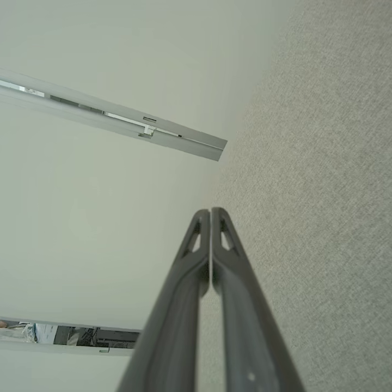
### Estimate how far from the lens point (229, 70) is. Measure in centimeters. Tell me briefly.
Roughly 69.0 cm.

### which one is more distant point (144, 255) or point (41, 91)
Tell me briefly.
I'd go with point (144, 255).

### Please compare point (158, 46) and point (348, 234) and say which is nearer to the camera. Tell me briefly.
Point (348, 234) is closest.

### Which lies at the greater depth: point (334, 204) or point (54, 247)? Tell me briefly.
I'd go with point (54, 247).

